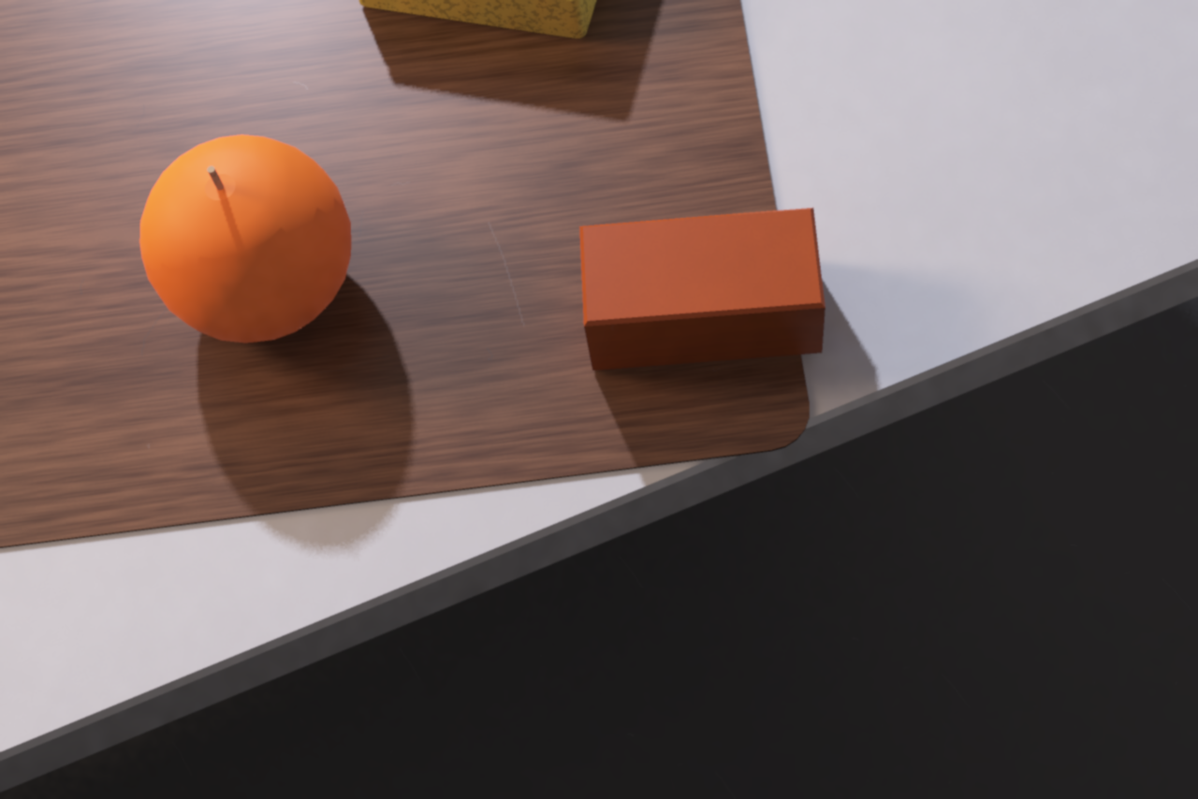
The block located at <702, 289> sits 21.3 inches from the camera.
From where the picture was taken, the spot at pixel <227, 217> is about 21.0 inches away.
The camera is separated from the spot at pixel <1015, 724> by 51.2 inches.
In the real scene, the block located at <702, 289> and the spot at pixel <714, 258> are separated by 0.5 inches, point to point.
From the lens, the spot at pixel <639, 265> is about 21.5 inches away.
